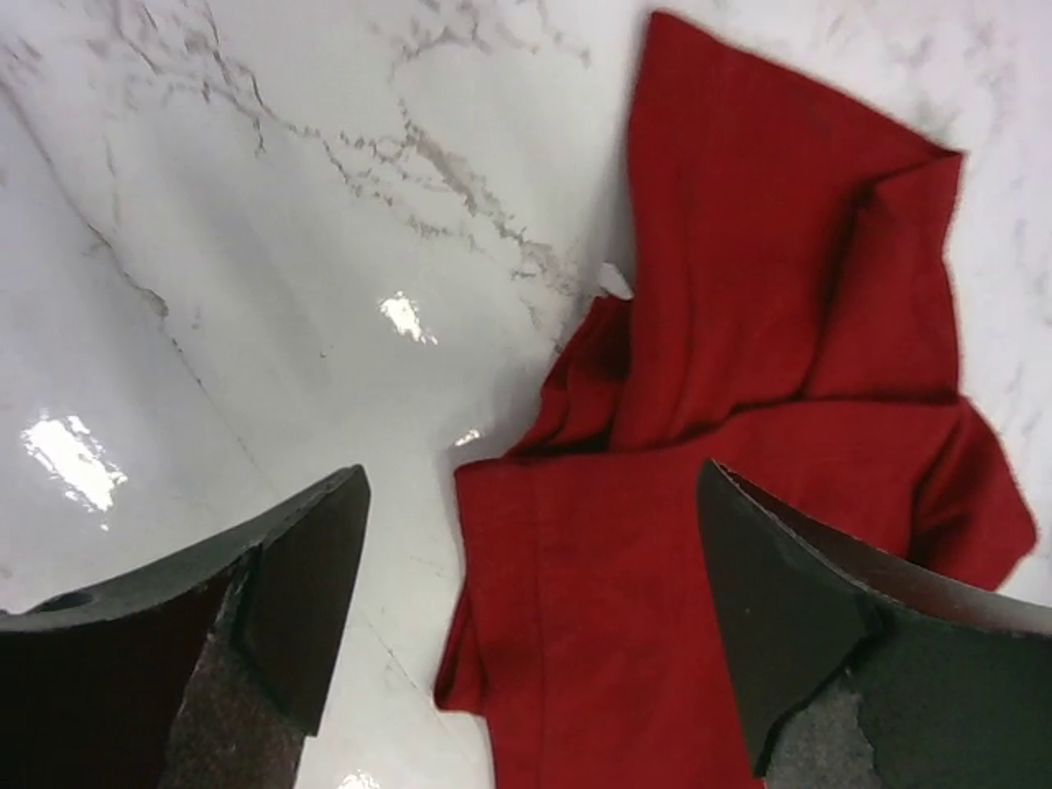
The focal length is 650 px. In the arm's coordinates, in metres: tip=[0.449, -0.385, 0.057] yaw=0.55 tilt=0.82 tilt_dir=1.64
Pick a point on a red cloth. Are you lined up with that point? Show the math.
Red cloth: at (783, 346)
Spot straight below the gripper: (468, 441)
Gap right in the image ≈ 0.108 m
Gap up in the image ≈ 0.023 m
Image right, in the arm's axes = (cos(yaw), sin(yaw)) = (cos(0.55), sin(0.55)) = (0.853, 0.523)
Image up, in the arm's axes = (-sin(yaw), cos(yaw)) = (-0.523, 0.853)
Move = gap right · image right + gap up · image up = 0.108 · (0.853, 0.523) + 0.023 · (-0.523, 0.853) = (0.080, 0.076) m
Target = tip + move = (0.449, -0.385) + (0.080, 0.076) = (0.529, -0.309) m
Length of the move = √(0.080² + 0.076²) = 0.110 m
Lined up (within 0.02 m)? 0.110 ≥ 0.02, so no
